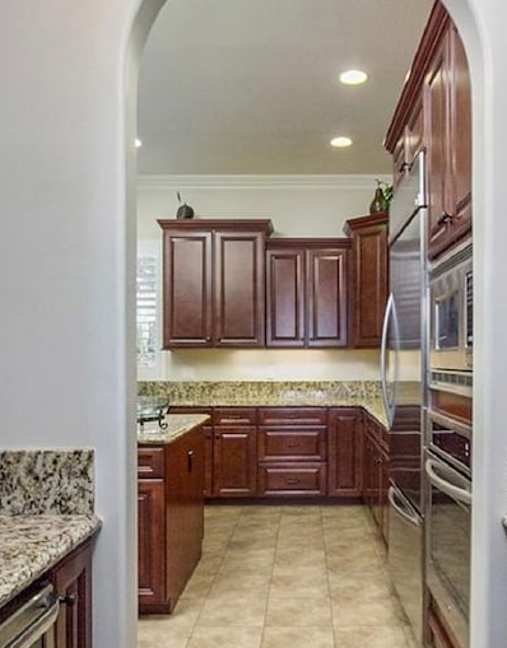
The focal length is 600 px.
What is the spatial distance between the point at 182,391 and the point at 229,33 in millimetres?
3367

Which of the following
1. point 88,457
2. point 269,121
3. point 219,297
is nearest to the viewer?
point 88,457

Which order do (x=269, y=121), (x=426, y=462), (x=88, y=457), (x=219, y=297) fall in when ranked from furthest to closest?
(x=219, y=297), (x=269, y=121), (x=426, y=462), (x=88, y=457)

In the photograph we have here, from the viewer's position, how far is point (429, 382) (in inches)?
86.6

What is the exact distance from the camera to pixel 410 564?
245 centimetres

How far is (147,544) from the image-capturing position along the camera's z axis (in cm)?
282

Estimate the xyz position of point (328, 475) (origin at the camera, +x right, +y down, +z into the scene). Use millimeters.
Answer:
(645, 1309, 5017)

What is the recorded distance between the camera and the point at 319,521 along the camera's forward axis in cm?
464

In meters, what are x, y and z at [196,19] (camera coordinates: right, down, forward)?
(-0.27, -1.52, 3.15)

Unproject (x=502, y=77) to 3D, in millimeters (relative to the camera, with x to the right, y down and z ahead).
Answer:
(588, -580, 1397)

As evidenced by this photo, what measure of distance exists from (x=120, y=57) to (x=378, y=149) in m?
3.94

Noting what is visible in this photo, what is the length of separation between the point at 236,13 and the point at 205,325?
2852 mm

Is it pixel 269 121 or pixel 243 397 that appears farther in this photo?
pixel 243 397

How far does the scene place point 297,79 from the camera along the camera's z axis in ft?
12.5

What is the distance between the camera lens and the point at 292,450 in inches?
200

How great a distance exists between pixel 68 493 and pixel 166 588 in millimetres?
1688

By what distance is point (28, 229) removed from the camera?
148 cm

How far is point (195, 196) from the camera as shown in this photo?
19.6 ft

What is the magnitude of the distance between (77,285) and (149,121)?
339cm

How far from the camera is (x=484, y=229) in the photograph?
1.39m

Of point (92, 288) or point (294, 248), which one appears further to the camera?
point (294, 248)

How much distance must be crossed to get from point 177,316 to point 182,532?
258 cm

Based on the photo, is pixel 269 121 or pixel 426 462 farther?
pixel 269 121
